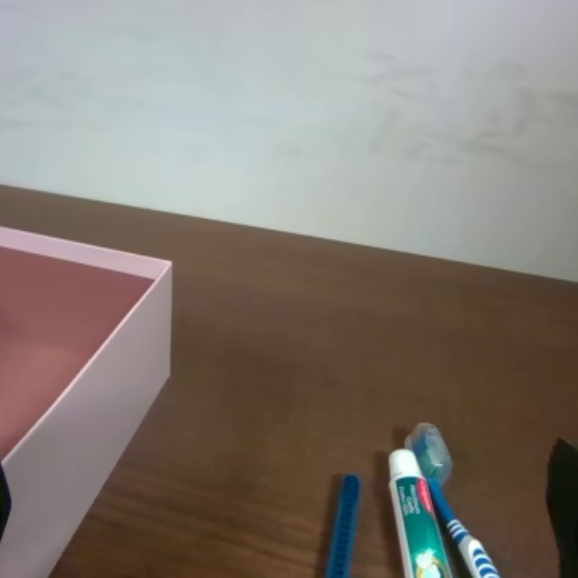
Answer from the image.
> left/right + up/down from the gripper's centerline to the toothpaste tube at <416, 522>
Answer in millimeters. Tell me briefly.
Translate 81 millimetres right and 150 millimetres down.
> remaining gripper advance to the blue razor at <342, 522> (millimeters)? Tell me briefly.
Estimated 132 millimetres.
> how much do we translate the arm in the plane at right angles to the fingers to target the blue razor at <342, 522>
Answer in millimeters. Tell me briefly.
Slide 46 millimetres right and 162 millimetres down.
> How much more must the gripper move forward for its fingers to be level with the toothpaste tube at <416, 522> (millimeters)? Tell me briefly.
It's 121 millimetres.
